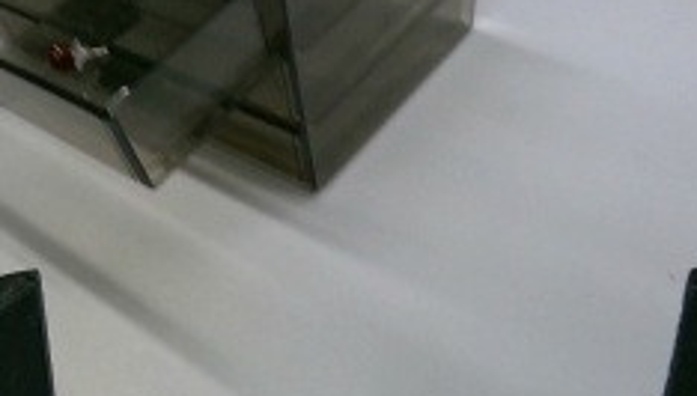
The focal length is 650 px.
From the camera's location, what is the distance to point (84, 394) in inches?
8.70

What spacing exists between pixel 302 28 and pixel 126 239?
119mm

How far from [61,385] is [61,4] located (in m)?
0.176

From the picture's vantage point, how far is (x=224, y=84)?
0.207 metres

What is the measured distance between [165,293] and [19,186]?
108 millimetres

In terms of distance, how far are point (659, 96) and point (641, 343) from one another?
128 millimetres

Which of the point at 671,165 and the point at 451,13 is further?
the point at 451,13

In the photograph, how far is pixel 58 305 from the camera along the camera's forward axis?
25.0 centimetres

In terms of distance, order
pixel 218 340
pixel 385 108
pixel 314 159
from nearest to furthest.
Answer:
pixel 218 340, pixel 314 159, pixel 385 108

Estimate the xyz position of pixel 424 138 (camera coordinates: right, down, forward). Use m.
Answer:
(0.033, -0.026, 0.294)

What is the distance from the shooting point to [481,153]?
0.285 metres

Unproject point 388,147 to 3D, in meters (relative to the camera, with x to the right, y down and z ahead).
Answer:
(0.017, -0.022, 0.292)

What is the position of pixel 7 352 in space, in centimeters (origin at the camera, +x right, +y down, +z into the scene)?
(-4.2, 1.9, 7.5)

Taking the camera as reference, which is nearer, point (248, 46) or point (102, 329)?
point (248, 46)

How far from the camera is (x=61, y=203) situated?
0.288m

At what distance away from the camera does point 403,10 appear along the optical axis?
0.896ft

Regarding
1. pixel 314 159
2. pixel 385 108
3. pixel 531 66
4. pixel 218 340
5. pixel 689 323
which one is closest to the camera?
pixel 689 323

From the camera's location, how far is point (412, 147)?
0.291 m

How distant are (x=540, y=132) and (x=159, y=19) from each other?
16.6 centimetres

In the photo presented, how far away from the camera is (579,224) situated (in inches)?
9.99

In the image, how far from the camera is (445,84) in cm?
31.7

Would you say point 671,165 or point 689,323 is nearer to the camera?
point 689,323

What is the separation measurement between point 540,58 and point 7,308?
29.2 centimetres
